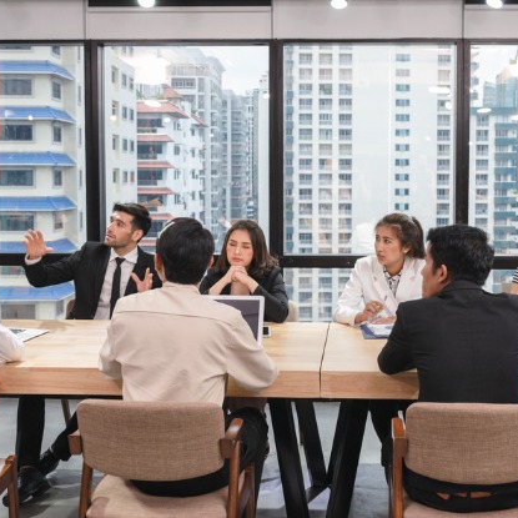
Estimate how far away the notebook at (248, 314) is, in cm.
315.8
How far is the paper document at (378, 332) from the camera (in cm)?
355.5
